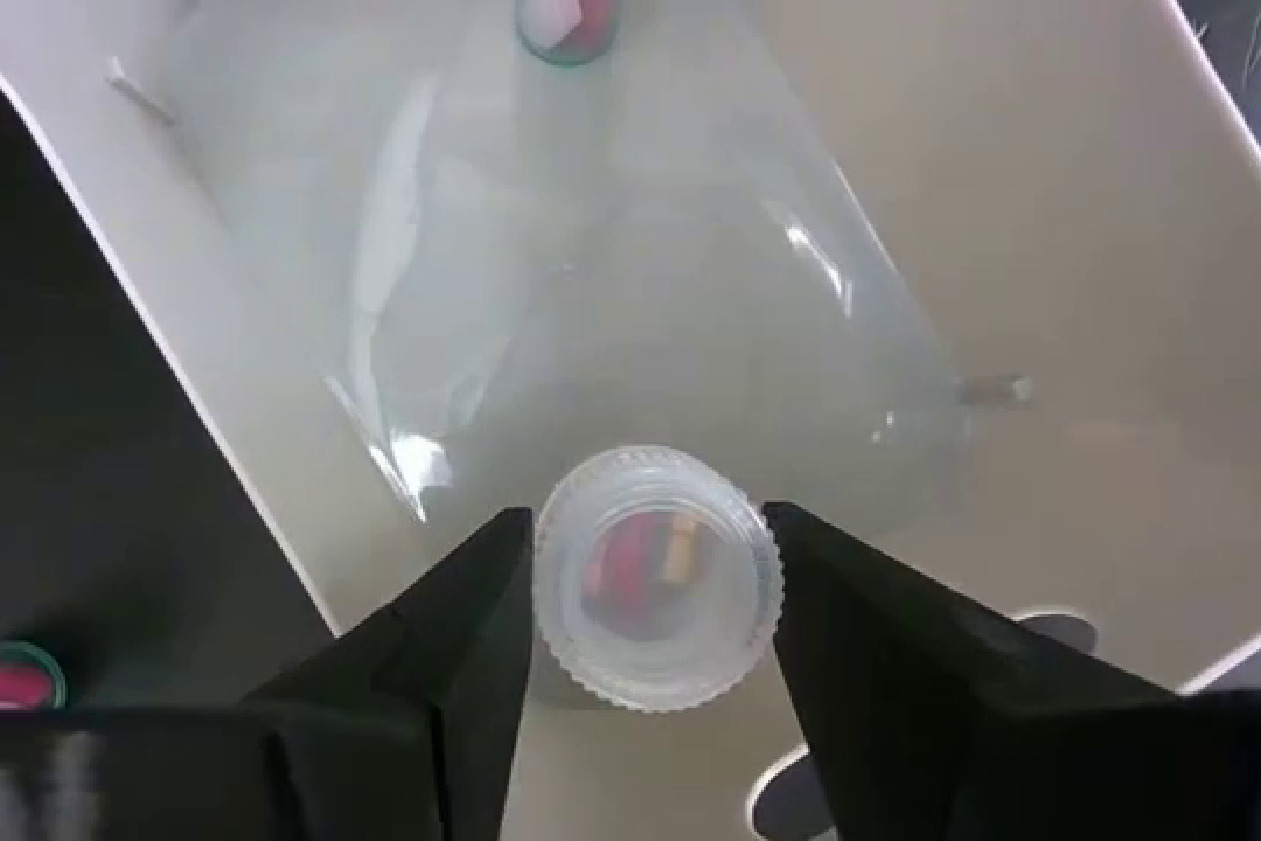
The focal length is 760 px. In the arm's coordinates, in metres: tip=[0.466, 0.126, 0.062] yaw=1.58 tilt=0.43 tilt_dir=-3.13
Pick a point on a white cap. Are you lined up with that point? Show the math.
White cap: at (655, 550)
Spot straight below the gripper: (664, 541)
Error right in the image ≈ -0.003 m
Error up in the image ≈ 0.000 m
Image right, in the arm's axes = (cos(yaw), sin(yaw)) = (cos(1.58), sin(1.58)) = (-0.009, 1.000)
Image up, in the arm's axes = (-sin(yaw), cos(yaw)) = (-1.000, -0.009)
Move = error right × image right + error up × image up = -0.003 × (-0.009, 1.000) + 0.000 × (-1.000, -0.009) = (0.000, -0.003) m
Target = tip + move = (0.466, 0.126) + (0.000, -0.003) = (0.466, 0.123) m
Length of the move = √(0.000² + (-0.003)²) = 0.003 m
Lined up (within 0.02 m)? 0.003 < 0.02, so yes
